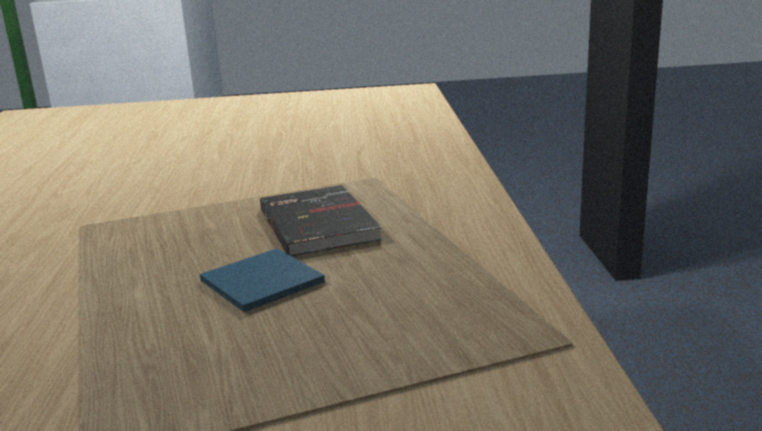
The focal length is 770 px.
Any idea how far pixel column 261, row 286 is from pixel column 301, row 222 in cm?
16.2
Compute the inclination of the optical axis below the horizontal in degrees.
21
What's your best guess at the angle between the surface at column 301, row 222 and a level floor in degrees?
0
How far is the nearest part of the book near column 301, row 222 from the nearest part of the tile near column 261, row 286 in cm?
0.6
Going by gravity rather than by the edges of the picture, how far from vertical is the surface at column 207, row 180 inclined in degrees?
90
